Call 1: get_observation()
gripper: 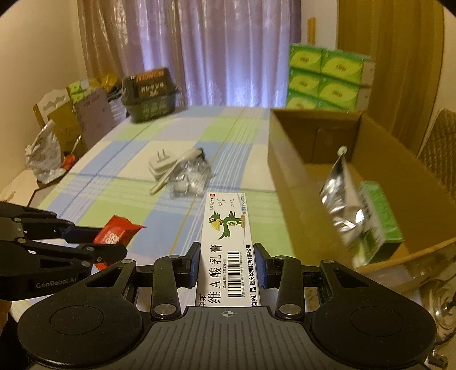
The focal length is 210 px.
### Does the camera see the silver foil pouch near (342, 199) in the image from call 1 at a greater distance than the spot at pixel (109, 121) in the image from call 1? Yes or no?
No.

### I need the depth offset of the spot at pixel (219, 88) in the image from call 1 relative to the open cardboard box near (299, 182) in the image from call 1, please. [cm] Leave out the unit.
124.9

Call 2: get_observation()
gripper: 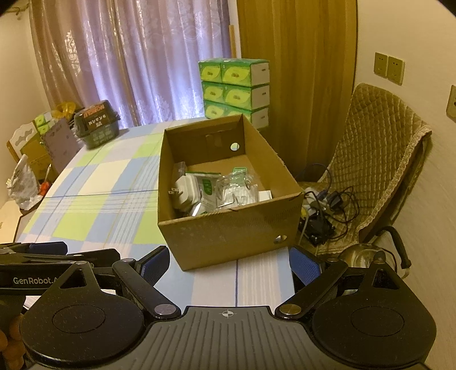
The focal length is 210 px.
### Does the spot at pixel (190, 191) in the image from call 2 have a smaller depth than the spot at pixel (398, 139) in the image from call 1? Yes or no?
Yes.

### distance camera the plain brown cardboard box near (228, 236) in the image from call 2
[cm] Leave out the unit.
32.1

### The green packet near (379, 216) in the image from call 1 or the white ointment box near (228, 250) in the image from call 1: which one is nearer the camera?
white ointment box

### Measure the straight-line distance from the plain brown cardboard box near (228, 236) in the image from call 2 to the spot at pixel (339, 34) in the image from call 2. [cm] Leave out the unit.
89.8

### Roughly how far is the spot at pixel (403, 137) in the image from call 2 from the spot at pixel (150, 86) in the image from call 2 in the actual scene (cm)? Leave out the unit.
170.6

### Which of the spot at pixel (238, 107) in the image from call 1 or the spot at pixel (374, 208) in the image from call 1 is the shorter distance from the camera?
spot at pixel (374, 208) in the image from call 1

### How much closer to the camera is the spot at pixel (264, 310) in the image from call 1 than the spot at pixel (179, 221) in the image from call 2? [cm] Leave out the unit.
22.3

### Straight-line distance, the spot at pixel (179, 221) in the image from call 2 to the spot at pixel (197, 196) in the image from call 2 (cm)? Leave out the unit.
14.0

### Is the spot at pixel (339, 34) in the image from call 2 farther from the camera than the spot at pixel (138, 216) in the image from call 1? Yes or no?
Yes.

